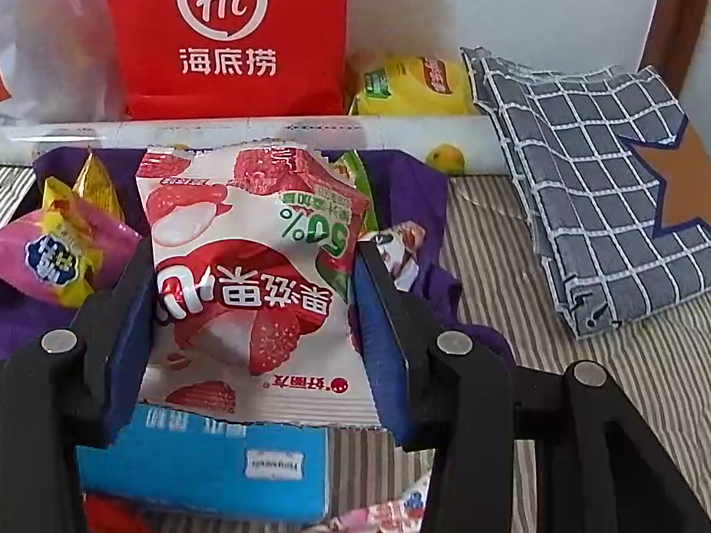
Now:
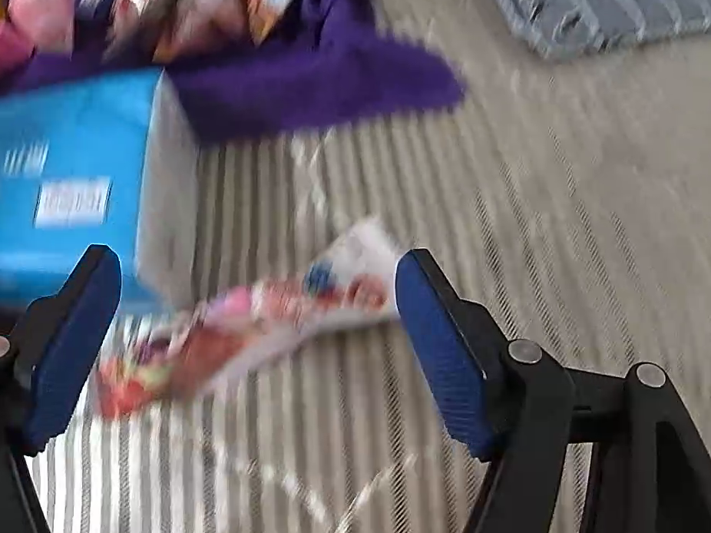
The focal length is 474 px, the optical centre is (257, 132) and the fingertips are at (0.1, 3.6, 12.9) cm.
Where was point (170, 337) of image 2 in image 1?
out of view
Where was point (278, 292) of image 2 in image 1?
[386, 511]
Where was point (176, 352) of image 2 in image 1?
out of view
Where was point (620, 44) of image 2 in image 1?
[632, 323]
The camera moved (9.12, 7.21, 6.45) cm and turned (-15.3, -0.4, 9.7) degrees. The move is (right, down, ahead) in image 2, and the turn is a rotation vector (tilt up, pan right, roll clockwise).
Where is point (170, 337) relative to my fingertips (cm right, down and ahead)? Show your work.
Match in image 1: out of view, so can't triangulate
Depth: about 15.0 cm
Right of the camera: about -3.0 cm
Down from the camera: about 7.0 cm
Offset = (right, down, depth) - fingertips = (-3.0, 7.0, 15.0) - (0.1, 3.6, 12.9) = (-3.1, 3.4, 2.1) cm
Between the fingers? no
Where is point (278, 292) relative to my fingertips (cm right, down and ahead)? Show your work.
Match in image 1: (386, 511)
Lens distortion: too large to triangulate
Depth: about 16.2 cm
Right of the camera: about 0.7 cm
Down from the camera: about 5.7 cm
Offset = (right, down, depth) - fingertips = (0.7, 5.7, 16.2) - (0.1, 3.6, 12.9) = (0.6, 2.1, 3.3) cm
Between the fingers? no
